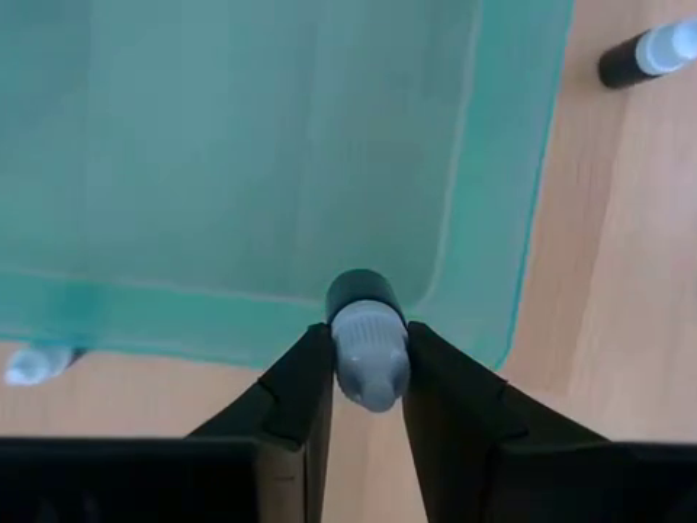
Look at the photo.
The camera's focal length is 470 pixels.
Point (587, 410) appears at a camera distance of 240 mm.
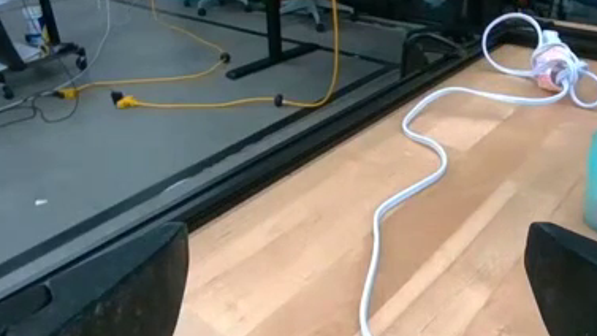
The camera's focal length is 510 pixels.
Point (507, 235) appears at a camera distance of 366 mm.
